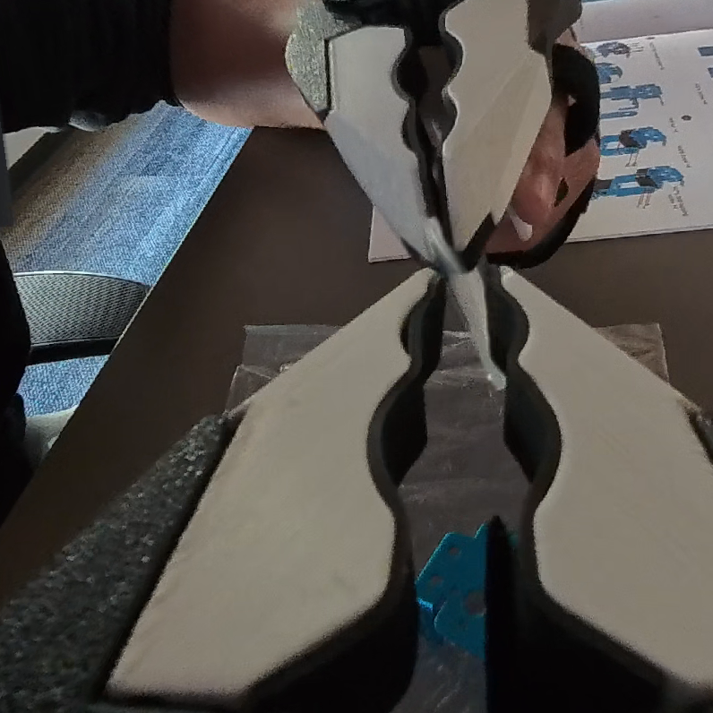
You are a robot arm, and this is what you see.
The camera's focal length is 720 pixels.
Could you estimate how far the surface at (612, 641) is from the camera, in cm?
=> 6.4 cm
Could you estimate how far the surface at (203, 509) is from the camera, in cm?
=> 8.5 cm
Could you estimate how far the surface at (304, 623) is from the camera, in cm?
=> 7.1 cm
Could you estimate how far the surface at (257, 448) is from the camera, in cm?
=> 9.3 cm
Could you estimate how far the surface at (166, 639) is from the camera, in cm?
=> 7.1 cm
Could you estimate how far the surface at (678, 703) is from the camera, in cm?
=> 5.9 cm
